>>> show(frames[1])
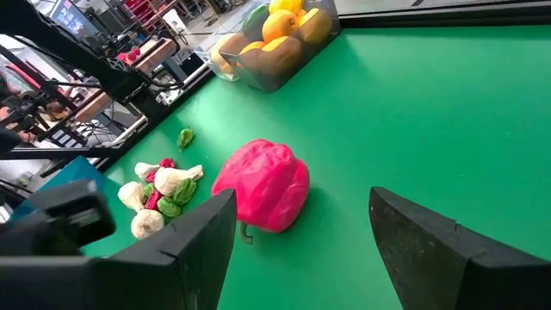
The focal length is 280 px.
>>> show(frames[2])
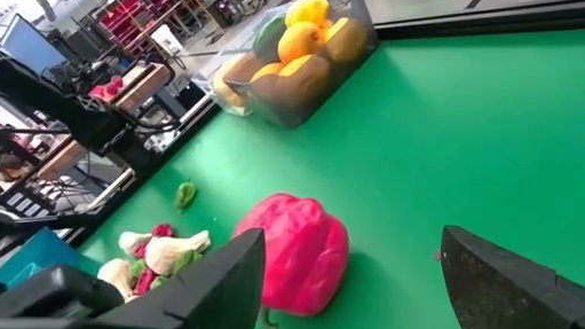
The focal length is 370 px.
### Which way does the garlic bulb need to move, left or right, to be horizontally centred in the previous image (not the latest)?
right

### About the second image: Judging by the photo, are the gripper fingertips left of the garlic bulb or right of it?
right

